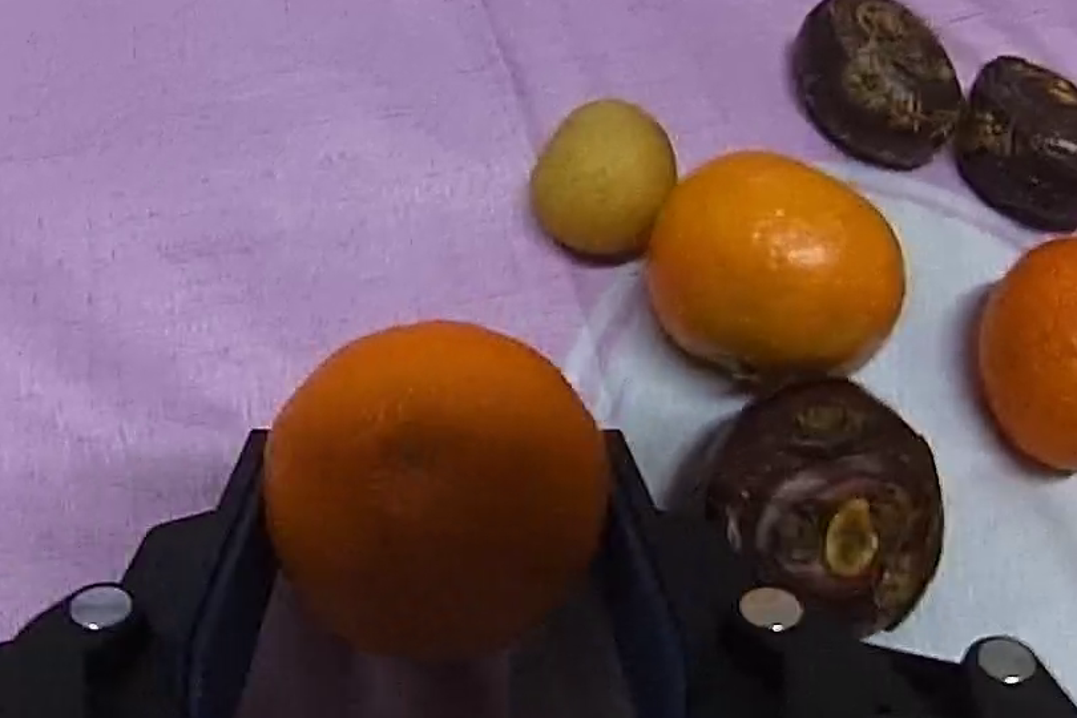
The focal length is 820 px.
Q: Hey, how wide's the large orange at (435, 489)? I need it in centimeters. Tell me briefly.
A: The breadth of the large orange at (435, 489) is about 4.3 centimeters.
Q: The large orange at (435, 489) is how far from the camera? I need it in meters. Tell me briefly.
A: In camera coordinates, the large orange at (435, 489) has a depth of 0.091 meters.
